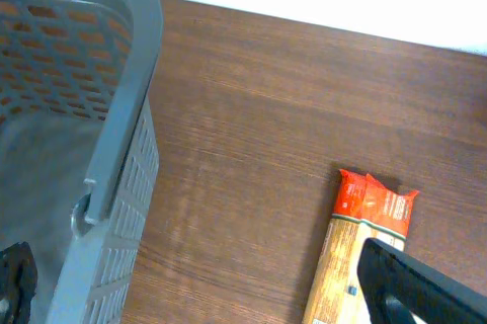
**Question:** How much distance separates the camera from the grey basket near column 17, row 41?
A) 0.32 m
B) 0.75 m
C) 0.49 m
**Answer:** A)

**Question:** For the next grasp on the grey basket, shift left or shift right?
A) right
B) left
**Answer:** B)

